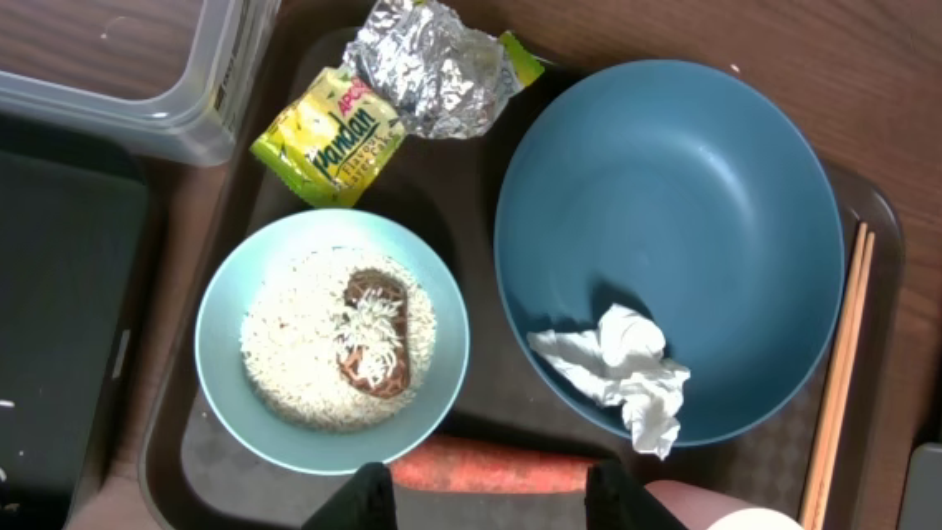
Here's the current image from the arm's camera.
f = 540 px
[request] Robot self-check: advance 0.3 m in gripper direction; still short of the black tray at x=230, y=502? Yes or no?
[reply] No.
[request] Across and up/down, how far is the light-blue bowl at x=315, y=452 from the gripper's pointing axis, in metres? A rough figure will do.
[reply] Left: 0.08 m, then down: 0.10 m.
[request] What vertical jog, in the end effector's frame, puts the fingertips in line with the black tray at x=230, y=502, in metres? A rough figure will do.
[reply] Down: 0.14 m.
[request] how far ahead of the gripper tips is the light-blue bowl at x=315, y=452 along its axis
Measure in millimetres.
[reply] 123 mm.
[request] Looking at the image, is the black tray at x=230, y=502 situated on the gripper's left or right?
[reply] Left.
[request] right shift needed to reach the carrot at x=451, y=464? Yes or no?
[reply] No.
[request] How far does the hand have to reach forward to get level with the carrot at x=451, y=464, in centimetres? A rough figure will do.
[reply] 13 cm.
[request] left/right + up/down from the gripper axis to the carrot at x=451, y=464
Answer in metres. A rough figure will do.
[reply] Left: 0.02 m, then down: 0.12 m.
